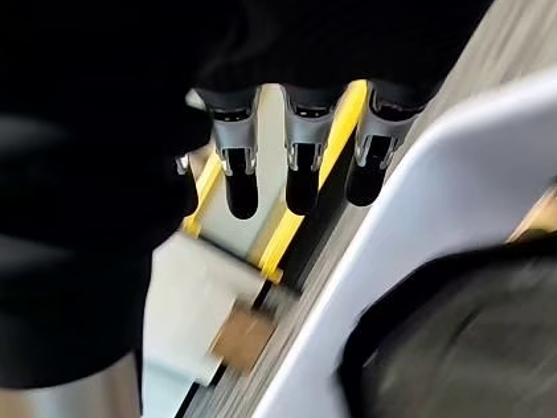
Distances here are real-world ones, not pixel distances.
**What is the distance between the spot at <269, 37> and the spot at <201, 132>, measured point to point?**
17 millimetres

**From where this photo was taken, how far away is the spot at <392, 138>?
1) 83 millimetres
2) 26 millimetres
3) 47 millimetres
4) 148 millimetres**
4)

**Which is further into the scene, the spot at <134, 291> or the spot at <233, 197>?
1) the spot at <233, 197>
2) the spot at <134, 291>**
1)

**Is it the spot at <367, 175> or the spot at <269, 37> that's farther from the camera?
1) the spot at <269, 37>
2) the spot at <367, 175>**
2)

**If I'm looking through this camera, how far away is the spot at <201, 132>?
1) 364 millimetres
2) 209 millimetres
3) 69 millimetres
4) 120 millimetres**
3)

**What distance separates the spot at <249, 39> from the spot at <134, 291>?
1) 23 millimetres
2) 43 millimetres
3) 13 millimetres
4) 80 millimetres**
2)

